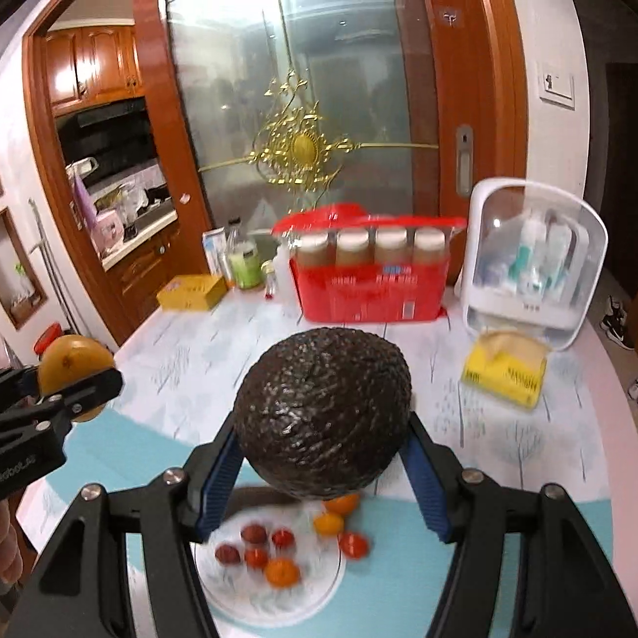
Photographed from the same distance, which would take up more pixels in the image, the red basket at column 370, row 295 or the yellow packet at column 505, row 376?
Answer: the red basket
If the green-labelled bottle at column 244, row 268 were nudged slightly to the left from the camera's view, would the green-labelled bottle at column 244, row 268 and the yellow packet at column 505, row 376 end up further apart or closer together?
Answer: further apart
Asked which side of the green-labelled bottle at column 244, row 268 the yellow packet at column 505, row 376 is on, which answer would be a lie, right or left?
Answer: left
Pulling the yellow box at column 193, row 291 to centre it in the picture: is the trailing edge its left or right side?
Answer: left
